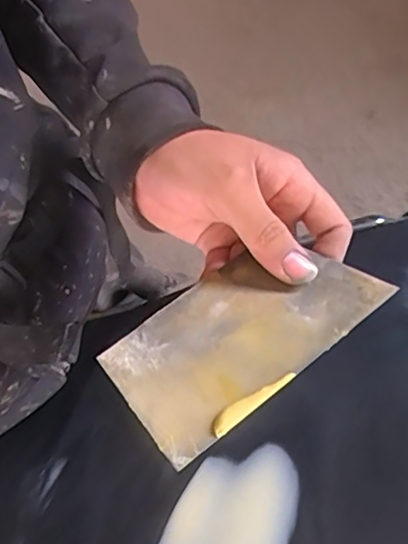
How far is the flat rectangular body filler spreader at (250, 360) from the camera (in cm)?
29.8
